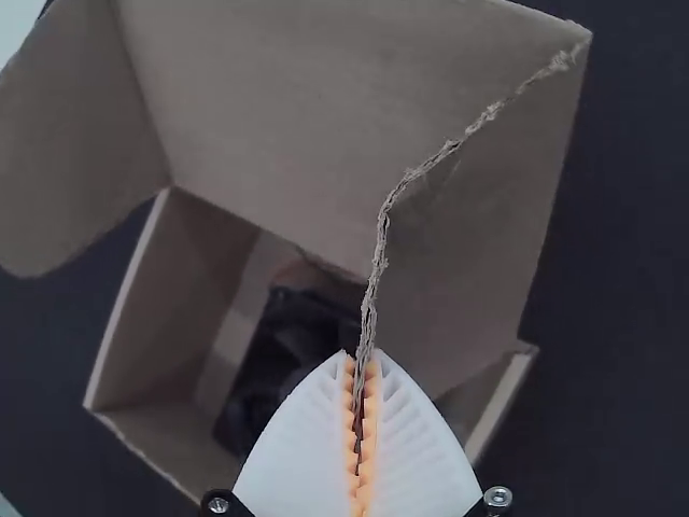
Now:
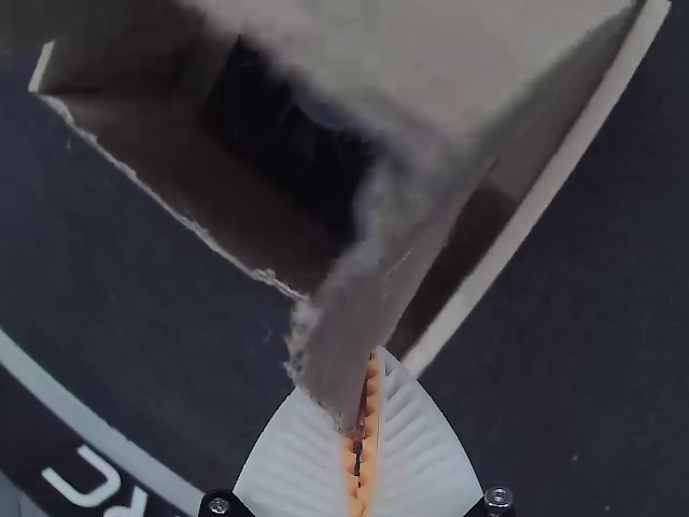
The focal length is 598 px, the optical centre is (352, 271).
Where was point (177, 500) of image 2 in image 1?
out of view
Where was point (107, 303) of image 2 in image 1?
out of view
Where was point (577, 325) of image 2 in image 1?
out of view
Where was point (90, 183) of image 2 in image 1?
[123, 452]
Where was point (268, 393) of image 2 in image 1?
out of view
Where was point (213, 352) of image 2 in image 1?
out of view
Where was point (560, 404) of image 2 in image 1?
out of view
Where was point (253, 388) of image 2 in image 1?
out of view
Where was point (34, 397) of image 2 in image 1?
out of view
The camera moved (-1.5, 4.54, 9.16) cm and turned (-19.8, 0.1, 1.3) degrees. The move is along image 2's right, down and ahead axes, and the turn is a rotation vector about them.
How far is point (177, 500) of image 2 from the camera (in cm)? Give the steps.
In image 1: out of view, so can't triangulate
Depth ~ 31.5 cm
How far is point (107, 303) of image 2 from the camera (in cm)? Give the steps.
In image 1: out of view, so can't triangulate
Depth ~ 30.1 cm
